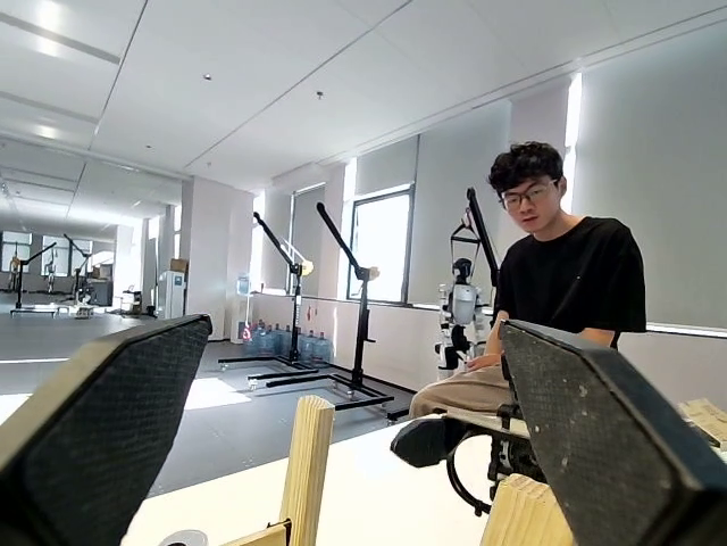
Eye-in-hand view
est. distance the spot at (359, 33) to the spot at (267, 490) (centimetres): 272.8
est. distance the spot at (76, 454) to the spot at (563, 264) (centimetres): 119.3
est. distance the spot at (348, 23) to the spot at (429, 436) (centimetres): 275.8
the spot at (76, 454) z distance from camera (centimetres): 5.1
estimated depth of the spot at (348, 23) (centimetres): 224.2
